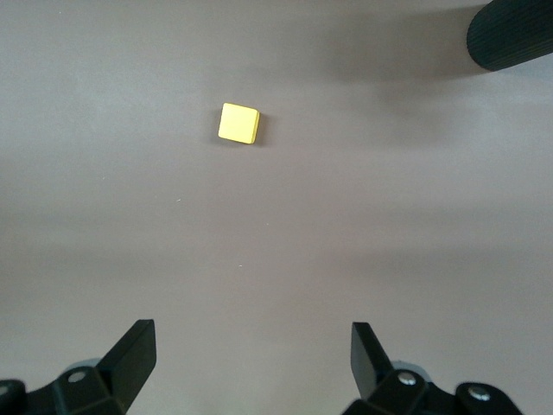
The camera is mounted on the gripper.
<question>Moving sideways at a steady speed, the black cylinder at (x=510, y=34) would exit the picture quickest by heading which way, right or left?</question>
<answer>Right.</answer>
<question>If a cover slid in from the right edge of the image, would the yellow block at (x=238, y=120) be hidden after or before the black cylinder at (x=510, y=34)?</question>
<answer>After.</answer>
